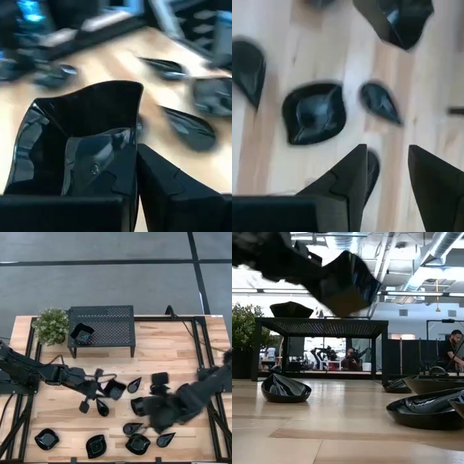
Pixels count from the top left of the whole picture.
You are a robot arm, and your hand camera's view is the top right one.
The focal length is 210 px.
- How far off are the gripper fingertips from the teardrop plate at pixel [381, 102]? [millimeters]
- 242 mm
